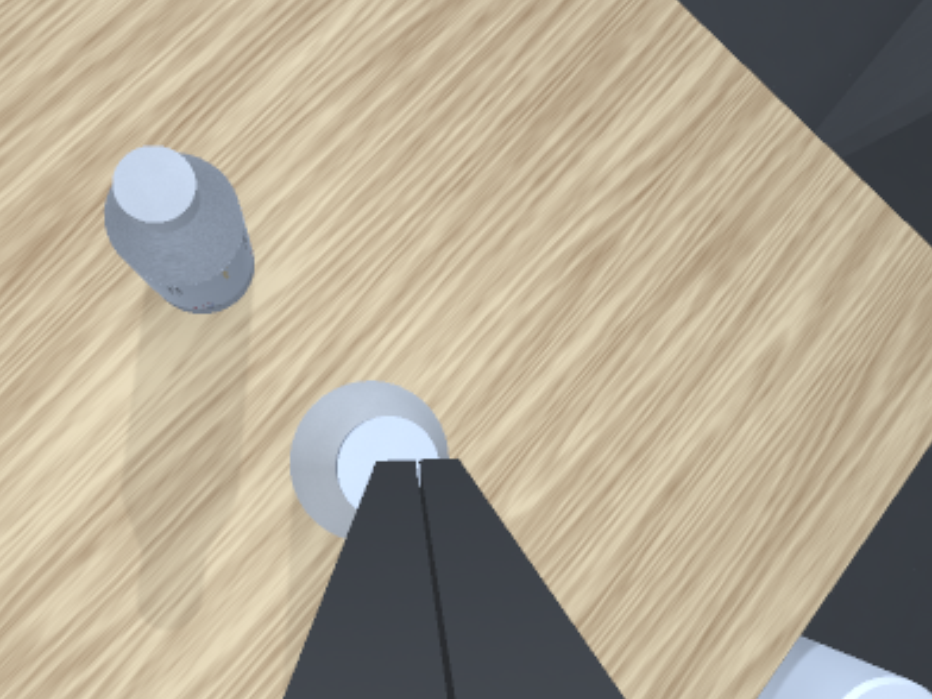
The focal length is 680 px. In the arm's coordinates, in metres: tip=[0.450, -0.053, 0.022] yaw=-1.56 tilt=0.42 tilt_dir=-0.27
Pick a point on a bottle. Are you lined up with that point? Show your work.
Bottle: at (357, 448)
Going straight down, the gripper lands at: (374, 463)
Gap right in the image ≈ -0.005 m
Gap up in the image ≈ 0.004 m
Image right, in the arm's axes = (cos(yaw), sin(yaw)) = (cos(-1.56), sin(-1.56)) = (0.011, -1.000)
Image up, in the arm's axes = (-sin(yaw), cos(yaw)) = (1.000, 0.011)
Move = gap right · image right + gap up · image up = -0.005 · (0.011, -1.000) + 0.004 · (1.000, 0.011) = (0.004, 0.005) m
Target = tip + move = (0.450, -0.053) + (0.004, 0.005) = (0.454, -0.048) m
Length of the move = √(0.004² + 0.005²) = 0.006 m
Lined up (within 0.02 m)? 0.006 < 0.02, so yes
